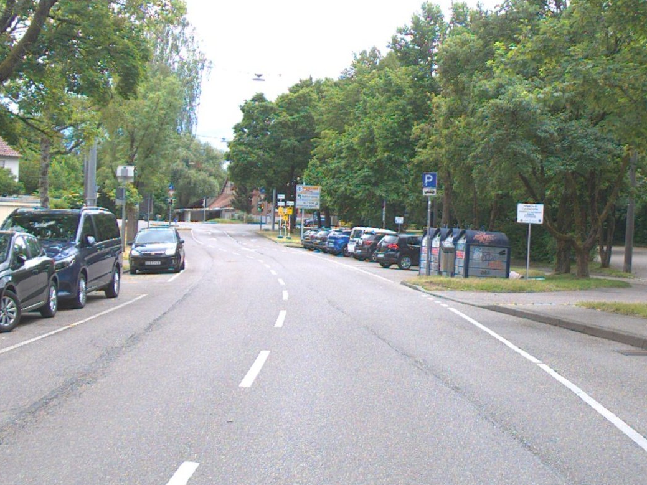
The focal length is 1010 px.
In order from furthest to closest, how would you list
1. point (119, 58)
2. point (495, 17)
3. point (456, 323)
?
point (495, 17) > point (119, 58) > point (456, 323)

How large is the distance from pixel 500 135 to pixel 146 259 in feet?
46.4

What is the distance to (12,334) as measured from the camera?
602 inches

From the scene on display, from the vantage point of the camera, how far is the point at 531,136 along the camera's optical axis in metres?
29.8

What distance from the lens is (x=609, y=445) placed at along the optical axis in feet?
24.0

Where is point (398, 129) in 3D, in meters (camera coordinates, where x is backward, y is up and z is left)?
(-52.95, 5.72, -3.96)

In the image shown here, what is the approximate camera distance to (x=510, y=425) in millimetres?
8109

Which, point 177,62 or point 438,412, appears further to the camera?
point 177,62

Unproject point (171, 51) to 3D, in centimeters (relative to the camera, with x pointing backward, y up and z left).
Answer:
(-6483, 1154, 962)

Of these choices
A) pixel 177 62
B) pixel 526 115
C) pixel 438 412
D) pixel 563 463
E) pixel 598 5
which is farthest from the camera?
pixel 177 62

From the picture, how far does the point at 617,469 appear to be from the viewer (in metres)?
6.65

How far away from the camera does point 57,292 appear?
59.5ft

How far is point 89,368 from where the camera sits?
11.5 meters

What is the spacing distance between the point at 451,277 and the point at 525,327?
11.4 metres

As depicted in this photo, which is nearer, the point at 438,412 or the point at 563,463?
the point at 563,463

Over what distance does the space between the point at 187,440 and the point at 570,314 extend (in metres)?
11.0

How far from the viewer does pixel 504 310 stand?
19087 mm

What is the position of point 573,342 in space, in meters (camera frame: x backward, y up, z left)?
(-14.22, -1.37, -3.60)

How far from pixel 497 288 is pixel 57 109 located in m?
12.4

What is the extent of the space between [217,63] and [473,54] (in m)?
29.2

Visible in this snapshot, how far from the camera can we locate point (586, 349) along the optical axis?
13.3 meters

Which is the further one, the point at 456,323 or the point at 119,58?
the point at 119,58

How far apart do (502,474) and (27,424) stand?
3948 mm
